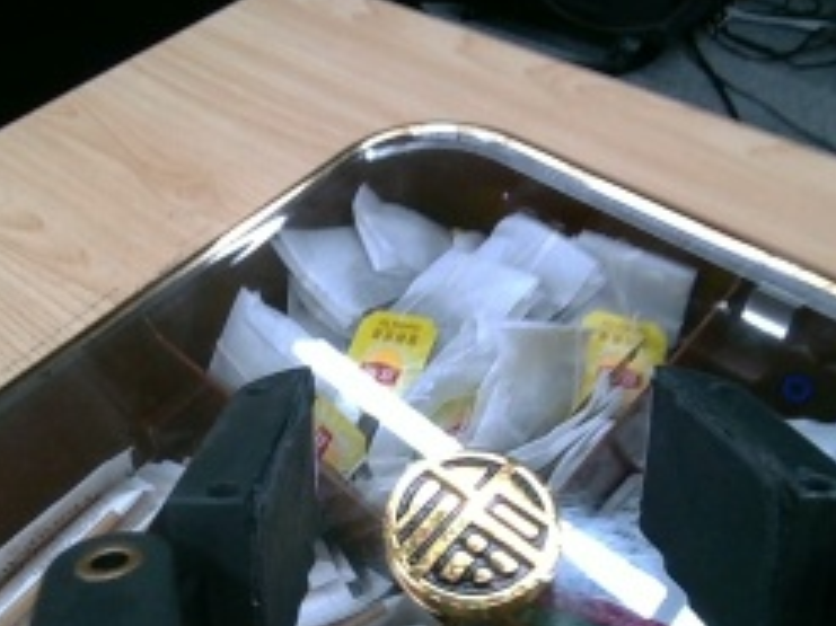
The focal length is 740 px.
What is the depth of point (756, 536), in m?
0.076
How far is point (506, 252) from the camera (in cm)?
23.7
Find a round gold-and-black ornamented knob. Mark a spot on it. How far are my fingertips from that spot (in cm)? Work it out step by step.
Where the fingertips would meet: at (476, 411), depth ≈ 11.2 cm
Round gold-and-black ornamented knob: at (472, 516), depth ≈ 14.0 cm
Forward = object depth − fingertip depth = 14.0 − 11.2 = 2.8 cm
Right of the fingertips ≈ 0.1 cm
Down from the fingertips ≈ 2.1 cm
Total distance = √(forward² + right² + down²) = √(2.8² + 0.1² + 2.1²) = 3.5 cm
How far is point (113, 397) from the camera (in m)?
0.211
